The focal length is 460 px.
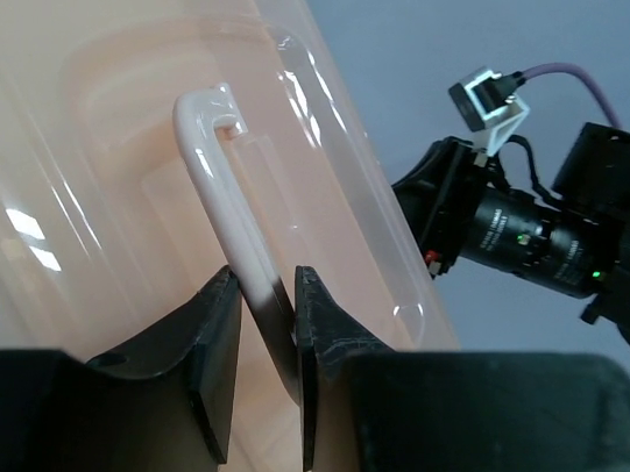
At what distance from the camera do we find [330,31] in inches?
21.95

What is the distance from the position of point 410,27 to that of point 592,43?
176 mm

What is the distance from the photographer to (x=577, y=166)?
31.6 cm

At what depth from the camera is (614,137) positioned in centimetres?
30.3

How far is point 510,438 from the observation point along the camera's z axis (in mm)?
31

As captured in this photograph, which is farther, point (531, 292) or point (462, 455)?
point (531, 292)

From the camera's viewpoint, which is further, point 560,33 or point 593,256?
point 560,33

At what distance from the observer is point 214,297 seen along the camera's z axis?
0.360ft

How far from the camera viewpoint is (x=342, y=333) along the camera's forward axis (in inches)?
3.54

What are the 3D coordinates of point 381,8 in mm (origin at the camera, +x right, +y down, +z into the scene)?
(75, -258, 516)

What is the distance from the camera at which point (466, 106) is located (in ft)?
1.065

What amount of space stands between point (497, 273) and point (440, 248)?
26.5cm

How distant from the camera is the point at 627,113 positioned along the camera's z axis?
43.1 centimetres

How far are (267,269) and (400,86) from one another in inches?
18.11

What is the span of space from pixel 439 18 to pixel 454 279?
0.997ft

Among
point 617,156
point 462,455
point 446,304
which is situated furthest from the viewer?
point 446,304

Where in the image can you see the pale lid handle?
(213, 164)

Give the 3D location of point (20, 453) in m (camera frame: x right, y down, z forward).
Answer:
(-0.019, 0.014, 0.029)
